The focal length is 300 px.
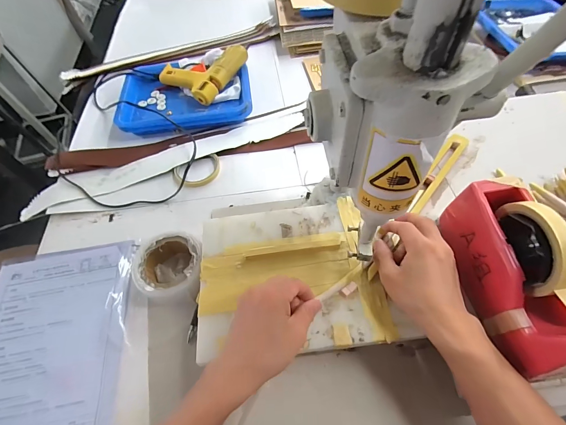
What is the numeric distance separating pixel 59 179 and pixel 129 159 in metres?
0.13

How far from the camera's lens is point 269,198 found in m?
0.56

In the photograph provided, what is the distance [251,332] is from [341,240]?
0.18 meters

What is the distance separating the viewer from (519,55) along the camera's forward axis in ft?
0.68

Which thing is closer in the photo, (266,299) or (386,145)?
(386,145)

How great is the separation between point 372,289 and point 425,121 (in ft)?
0.81

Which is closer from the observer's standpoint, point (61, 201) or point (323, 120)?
point (323, 120)

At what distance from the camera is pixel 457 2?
0.475ft

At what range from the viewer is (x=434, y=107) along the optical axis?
178 millimetres

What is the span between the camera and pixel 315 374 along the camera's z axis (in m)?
0.40

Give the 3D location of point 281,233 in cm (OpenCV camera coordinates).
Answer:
(-0.3, 3.1, 43.5)

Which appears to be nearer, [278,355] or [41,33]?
[278,355]

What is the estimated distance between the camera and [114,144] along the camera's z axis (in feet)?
2.05

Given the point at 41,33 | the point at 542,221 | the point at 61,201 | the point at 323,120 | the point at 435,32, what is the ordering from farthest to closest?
the point at 41,33, the point at 61,201, the point at 542,221, the point at 323,120, the point at 435,32

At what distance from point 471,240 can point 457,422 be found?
0.694 ft

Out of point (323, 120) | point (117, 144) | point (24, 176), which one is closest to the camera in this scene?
point (323, 120)

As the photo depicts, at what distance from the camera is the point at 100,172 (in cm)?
57.8

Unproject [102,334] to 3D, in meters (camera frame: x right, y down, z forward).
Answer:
(-0.252, 0.170, 0.421)

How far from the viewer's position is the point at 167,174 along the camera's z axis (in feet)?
1.90

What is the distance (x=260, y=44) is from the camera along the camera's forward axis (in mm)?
773

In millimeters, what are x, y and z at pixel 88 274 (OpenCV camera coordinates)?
(-308, 97, 477)

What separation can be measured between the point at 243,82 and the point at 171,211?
0.34 m

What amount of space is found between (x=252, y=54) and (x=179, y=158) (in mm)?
353
